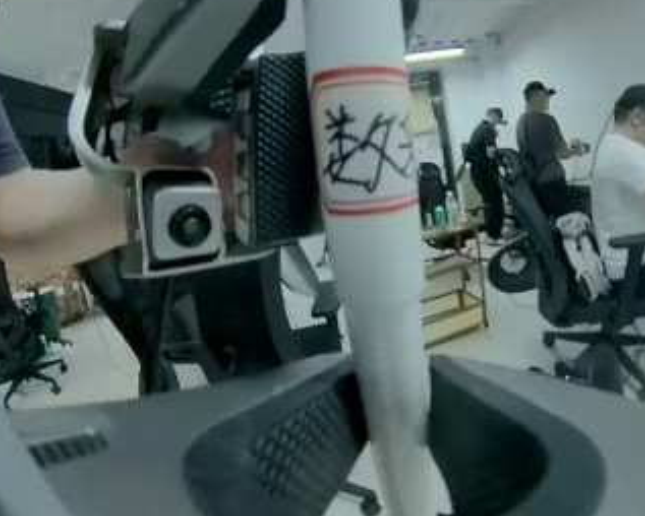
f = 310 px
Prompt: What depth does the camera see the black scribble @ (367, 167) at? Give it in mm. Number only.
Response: 68

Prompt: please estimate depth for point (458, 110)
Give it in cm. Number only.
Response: 380

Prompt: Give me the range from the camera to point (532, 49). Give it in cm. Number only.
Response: 235

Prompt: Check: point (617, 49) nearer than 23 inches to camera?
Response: No.

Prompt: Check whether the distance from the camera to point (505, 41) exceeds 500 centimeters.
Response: No.

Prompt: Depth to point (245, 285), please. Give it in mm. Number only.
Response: 642

